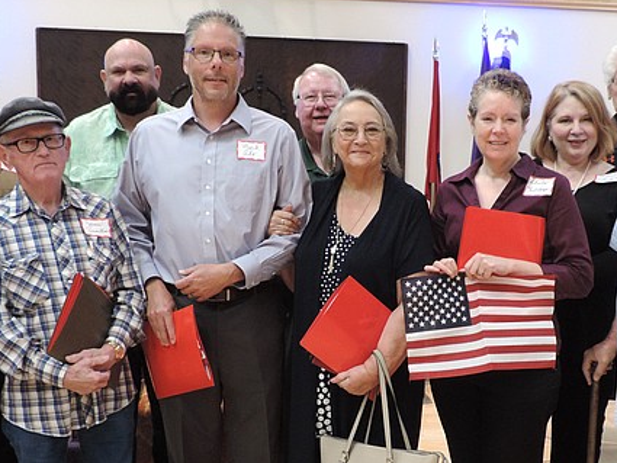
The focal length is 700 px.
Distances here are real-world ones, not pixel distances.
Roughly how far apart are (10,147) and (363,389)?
4.07 feet

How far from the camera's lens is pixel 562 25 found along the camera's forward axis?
5979 mm

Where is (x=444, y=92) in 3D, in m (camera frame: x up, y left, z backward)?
(1.21, -1.19, -6.03)

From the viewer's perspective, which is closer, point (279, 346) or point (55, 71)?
point (279, 346)

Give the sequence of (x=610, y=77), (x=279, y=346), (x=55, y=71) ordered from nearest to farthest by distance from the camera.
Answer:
(x=279, y=346)
(x=610, y=77)
(x=55, y=71)

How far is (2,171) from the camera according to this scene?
2.51 meters

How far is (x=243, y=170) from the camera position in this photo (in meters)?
2.34

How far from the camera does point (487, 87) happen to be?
7.21 feet

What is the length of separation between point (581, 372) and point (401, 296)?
932 mm

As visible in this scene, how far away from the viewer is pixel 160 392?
226cm

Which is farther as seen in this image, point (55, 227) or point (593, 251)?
point (593, 251)

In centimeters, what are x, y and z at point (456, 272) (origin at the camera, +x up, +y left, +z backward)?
(-12, -44, -204)

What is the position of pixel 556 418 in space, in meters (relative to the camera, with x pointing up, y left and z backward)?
(-0.72, -0.96, -2.65)

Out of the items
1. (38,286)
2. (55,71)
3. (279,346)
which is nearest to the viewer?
(38,286)

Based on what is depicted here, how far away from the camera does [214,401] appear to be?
2.33m

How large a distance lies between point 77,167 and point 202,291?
1124 mm

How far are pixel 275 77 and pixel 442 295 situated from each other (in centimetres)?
417

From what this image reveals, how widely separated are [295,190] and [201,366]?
2.19 ft

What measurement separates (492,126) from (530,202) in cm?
26

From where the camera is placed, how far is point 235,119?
2.35 metres

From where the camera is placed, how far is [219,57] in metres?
2.30

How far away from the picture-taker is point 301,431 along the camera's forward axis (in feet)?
7.22

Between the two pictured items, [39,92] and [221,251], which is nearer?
[221,251]
